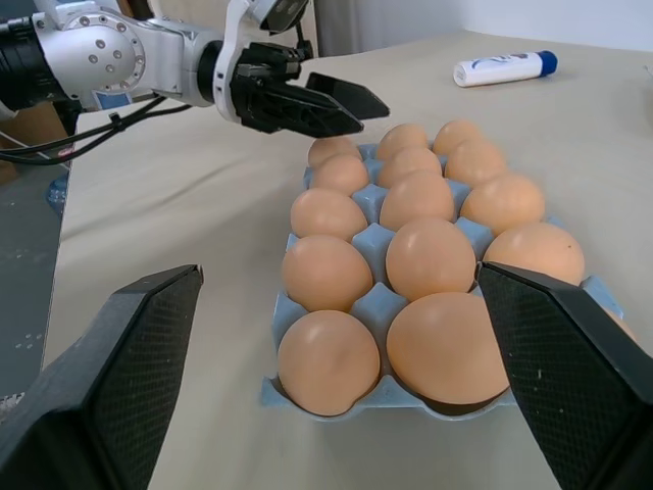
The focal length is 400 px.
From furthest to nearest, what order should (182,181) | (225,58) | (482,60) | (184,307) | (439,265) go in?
(482,60)
(182,181)
(225,58)
(439,265)
(184,307)

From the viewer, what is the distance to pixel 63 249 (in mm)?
327

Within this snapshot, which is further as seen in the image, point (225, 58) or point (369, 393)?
point (225, 58)

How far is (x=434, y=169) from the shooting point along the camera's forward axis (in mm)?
273

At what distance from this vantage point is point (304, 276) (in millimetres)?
194

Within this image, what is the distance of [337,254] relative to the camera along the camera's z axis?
19.8 cm

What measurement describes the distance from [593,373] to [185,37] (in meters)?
0.323

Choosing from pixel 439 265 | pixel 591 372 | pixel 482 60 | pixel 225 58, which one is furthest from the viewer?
pixel 482 60

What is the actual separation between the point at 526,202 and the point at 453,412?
132 millimetres

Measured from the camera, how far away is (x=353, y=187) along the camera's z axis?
27.2 cm

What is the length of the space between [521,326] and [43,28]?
33.6 centimetres

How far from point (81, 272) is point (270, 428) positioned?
0.207 m

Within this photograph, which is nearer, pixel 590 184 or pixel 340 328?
pixel 340 328

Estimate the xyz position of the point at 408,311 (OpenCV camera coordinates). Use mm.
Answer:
(36, 28, 166)

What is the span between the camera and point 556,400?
71 millimetres

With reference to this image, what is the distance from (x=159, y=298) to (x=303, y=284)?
0.119 metres

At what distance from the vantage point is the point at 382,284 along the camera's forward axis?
0.628ft

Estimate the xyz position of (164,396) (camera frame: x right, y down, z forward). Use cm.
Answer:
(-3.0, 2.9, 7.7)

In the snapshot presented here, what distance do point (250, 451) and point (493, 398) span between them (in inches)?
3.93

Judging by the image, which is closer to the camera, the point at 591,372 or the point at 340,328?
the point at 591,372

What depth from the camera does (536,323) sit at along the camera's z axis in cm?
7.7

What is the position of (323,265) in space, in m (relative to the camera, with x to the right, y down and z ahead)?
(0.002, 0.011, 0.194)

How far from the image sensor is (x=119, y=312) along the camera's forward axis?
7.0 cm
